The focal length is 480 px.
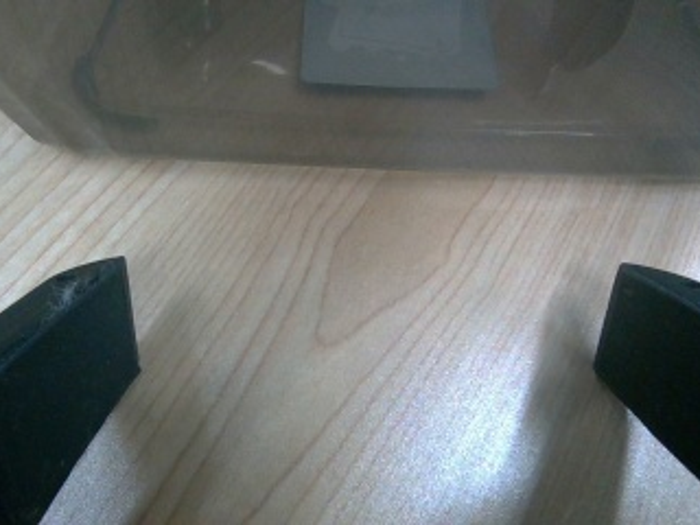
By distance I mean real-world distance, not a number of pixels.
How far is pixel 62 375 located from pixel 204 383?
3.2 centimetres

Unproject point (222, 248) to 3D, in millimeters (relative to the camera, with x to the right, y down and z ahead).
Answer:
(-29, -3, 105)

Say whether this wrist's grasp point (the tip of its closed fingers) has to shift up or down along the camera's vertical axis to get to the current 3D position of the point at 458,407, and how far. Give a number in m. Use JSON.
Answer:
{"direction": "down", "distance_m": 0.021}

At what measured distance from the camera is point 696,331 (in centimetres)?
6.9

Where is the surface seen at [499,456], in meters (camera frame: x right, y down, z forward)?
(0.028, 0.036, 0.090)

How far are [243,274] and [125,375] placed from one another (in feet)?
0.102

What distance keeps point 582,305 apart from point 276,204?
7.1 centimetres

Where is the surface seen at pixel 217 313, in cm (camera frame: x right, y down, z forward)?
(-2.8, 1.1, 9.8)

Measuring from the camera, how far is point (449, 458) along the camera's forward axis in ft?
0.293

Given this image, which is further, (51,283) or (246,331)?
(246,331)

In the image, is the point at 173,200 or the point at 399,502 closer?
the point at 399,502

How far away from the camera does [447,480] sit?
0.088 m

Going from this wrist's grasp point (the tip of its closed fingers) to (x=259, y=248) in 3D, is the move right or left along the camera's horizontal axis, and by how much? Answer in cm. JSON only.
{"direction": "left", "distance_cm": 2.3}

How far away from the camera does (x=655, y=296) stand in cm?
7.5

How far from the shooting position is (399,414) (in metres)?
0.092

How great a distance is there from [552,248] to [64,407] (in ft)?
0.327

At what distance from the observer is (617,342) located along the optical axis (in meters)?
0.082

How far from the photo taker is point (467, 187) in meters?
0.115

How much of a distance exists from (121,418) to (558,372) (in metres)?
0.086

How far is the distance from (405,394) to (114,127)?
3.37 inches

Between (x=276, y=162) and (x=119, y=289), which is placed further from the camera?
(x=276, y=162)

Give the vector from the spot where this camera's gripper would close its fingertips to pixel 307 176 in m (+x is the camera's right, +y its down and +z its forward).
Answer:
(-0.013, -0.028, 0.000)

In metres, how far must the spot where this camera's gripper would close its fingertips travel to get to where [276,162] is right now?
0.038

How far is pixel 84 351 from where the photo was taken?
0.068m

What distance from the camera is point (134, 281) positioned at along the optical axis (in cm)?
10.0

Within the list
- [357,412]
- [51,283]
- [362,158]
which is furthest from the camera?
[362,158]

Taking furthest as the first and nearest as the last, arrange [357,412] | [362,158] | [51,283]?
[362,158] > [357,412] > [51,283]
